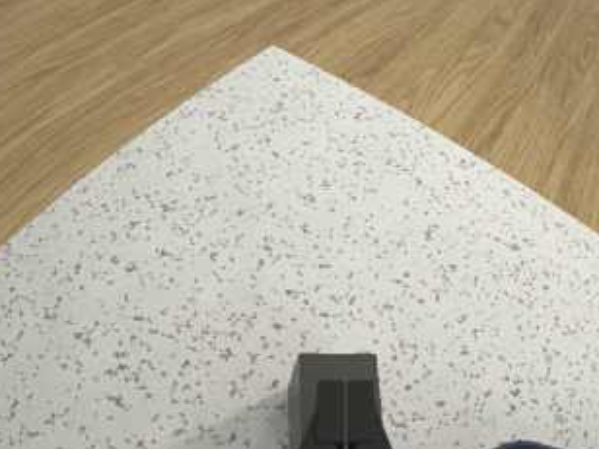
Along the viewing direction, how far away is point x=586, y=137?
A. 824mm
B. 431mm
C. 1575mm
C

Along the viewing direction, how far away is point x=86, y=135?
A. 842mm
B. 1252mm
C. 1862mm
B

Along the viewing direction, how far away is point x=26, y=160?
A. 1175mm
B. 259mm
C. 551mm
A

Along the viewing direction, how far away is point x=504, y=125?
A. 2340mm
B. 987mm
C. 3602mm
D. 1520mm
D

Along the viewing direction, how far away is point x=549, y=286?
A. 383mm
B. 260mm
B

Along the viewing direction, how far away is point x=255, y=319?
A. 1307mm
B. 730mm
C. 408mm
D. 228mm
D

